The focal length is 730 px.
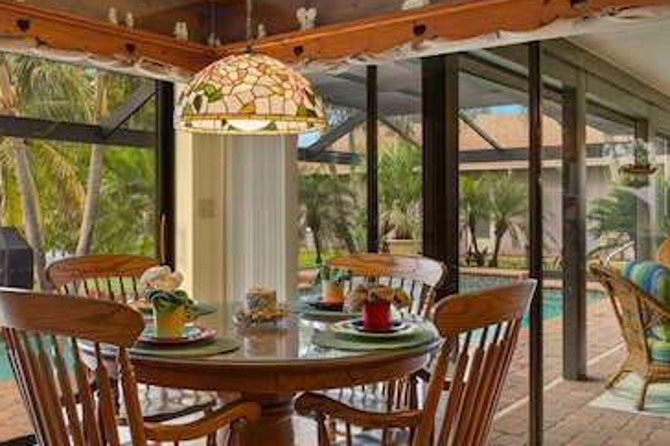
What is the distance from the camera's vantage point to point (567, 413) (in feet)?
11.7

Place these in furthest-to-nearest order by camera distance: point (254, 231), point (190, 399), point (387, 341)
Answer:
point (254, 231) → point (190, 399) → point (387, 341)

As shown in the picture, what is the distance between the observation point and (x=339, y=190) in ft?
13.8

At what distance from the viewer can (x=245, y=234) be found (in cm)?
444

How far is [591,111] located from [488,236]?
75 centimetres

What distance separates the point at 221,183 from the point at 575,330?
2155 mm

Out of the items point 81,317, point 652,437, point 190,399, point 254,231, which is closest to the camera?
point 81,317

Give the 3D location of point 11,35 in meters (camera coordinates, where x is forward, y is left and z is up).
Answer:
(3.13, 1.46, 0.85)

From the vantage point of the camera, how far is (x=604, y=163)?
3.46m

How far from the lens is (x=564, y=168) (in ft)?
11.6

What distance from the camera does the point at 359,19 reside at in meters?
3.77

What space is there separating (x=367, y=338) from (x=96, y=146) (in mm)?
2387

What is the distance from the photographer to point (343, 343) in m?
2.18

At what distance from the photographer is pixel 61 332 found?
167cm

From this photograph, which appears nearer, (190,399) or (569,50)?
(190,399)

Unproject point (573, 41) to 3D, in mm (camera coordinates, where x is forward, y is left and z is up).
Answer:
(3478, -1079, 833)

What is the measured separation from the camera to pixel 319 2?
394 cm

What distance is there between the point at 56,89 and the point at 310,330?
7.24 ft

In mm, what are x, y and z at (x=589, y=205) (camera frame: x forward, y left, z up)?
(3494, -1149, 82)

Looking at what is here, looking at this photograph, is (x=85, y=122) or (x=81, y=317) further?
(x=85, y=122)

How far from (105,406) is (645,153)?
2.62m

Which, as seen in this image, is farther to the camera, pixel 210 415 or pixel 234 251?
pixel 234 251

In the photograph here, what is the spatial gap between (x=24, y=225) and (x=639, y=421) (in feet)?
10.0
